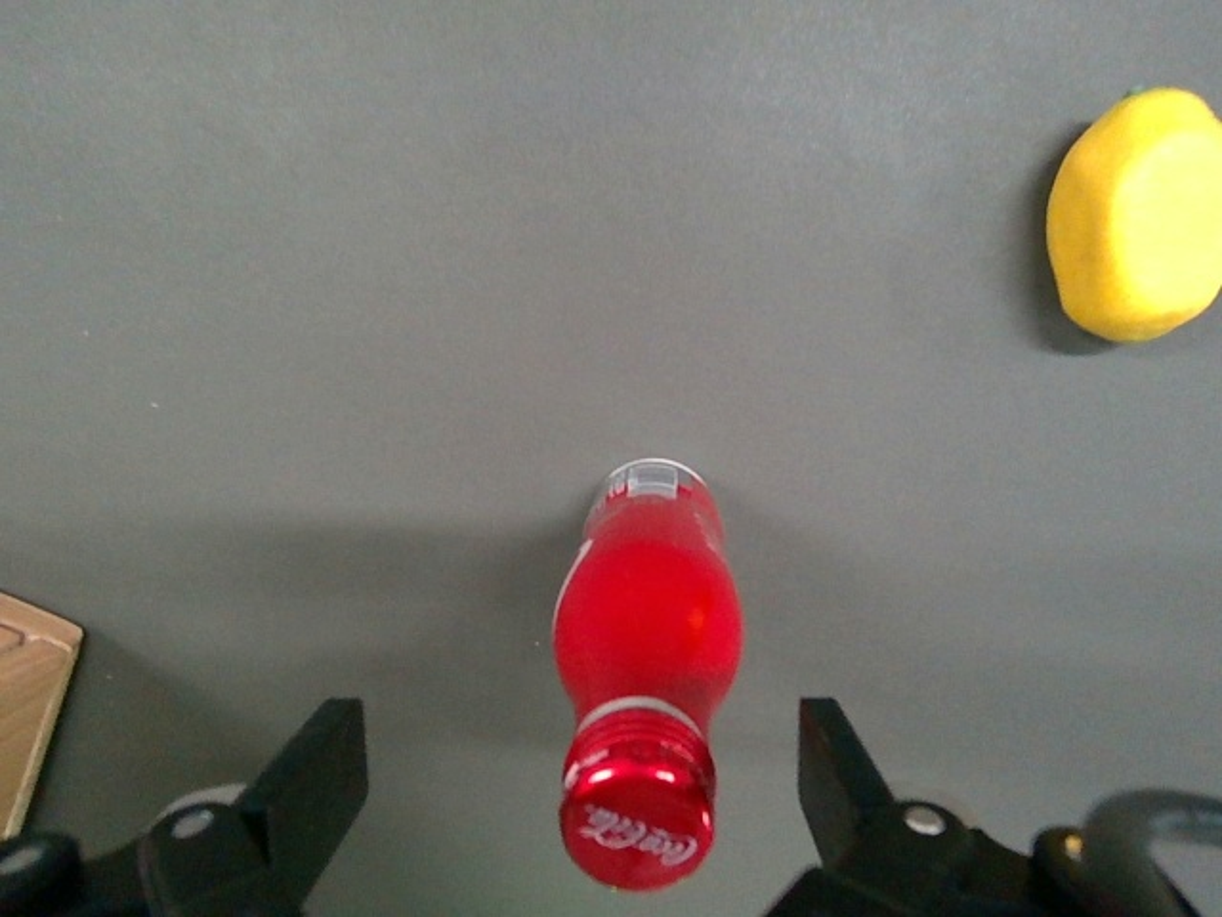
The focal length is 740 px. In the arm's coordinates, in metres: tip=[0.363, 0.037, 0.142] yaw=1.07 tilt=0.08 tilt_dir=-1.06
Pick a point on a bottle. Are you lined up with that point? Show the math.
Bottle: at (648, 633)
Going straight down, the gripper lands at: (574, 711)
Gap right in the picture ≈ 0.015 m
Gap up in the picture ≈ 0.013 m
Picture right, in the arm's axes = (cos(yaw), sin(yaw)) = (cos(1.07), sin(1.07)) = (0.480, 0.877)
Picture up, in the arm's axes = (-sin(yaw), cos(yaw)) = (-0.877, 0.480)
Move = gap right × picture right + gap up × picture up = 0.015 × (0.480, 0.877) + 0.013 × (-0.877, 0.480) = (-0.004, 0.019) m
Goal = tip + move = (0.363, 0.037) + (-0.004, 0.019) = (0.359, 0.056) m
Length of the move = √((-0.004)² + 0.019²) = 0.019 m
Lined up (within 0.02 m)? 0.019 < 0.02, so yes
